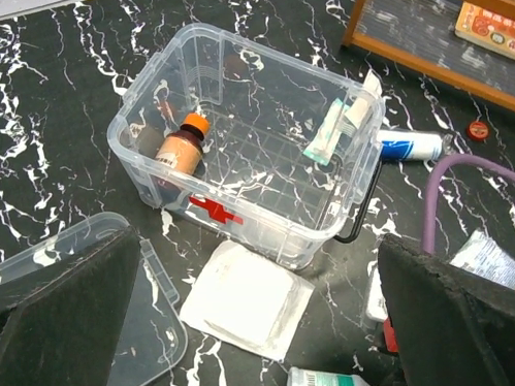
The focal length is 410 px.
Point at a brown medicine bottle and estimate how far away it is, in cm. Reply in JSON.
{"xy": [180, 151], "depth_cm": 42.9}
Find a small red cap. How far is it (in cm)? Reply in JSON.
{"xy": [478, 130], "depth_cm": 51.6}
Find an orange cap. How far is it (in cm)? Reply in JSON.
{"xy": [196, 120], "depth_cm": 45.6}
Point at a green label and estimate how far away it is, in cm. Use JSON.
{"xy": [345, 382], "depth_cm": 35.1}
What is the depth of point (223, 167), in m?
0.472
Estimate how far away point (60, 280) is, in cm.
9.6
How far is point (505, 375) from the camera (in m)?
0.071
